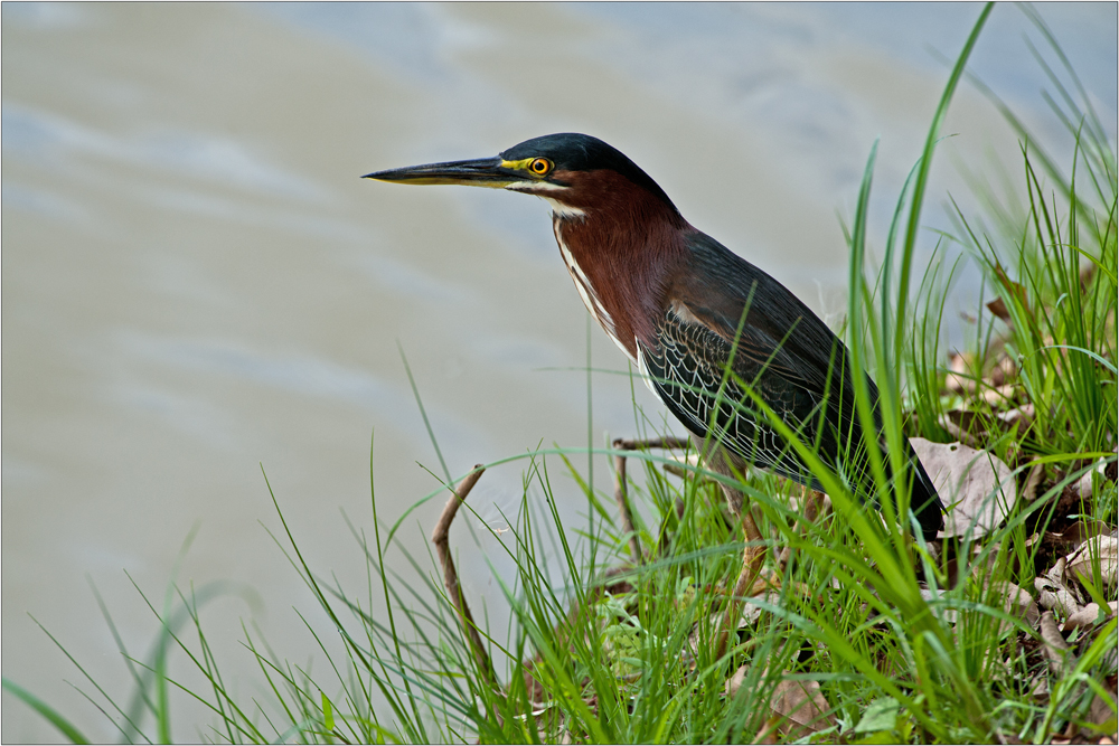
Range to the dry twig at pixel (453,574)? 21.5 inches
